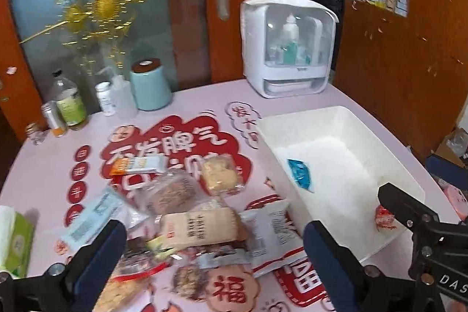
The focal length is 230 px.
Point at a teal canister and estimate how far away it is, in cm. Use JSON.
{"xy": [151, 84], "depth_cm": 58.9}
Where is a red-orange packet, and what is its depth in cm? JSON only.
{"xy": [384, 216], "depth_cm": 31.1}
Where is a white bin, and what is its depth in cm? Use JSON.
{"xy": [287, 124], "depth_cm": 45.9}
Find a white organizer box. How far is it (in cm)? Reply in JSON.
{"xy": [287, 47], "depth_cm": 57.2}
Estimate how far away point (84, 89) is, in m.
0.64
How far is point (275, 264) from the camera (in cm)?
30.5
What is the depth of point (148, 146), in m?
0.54
